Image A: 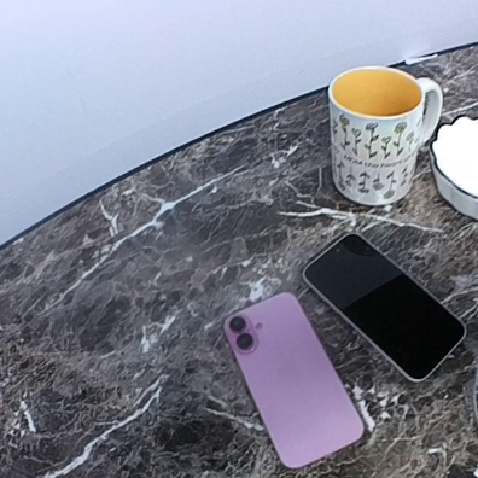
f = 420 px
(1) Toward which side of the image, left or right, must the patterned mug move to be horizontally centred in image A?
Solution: Left
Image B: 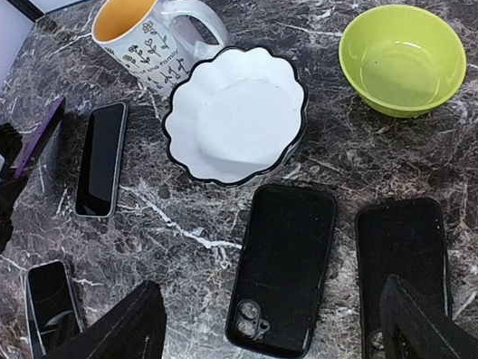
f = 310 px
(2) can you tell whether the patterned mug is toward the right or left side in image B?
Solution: Left
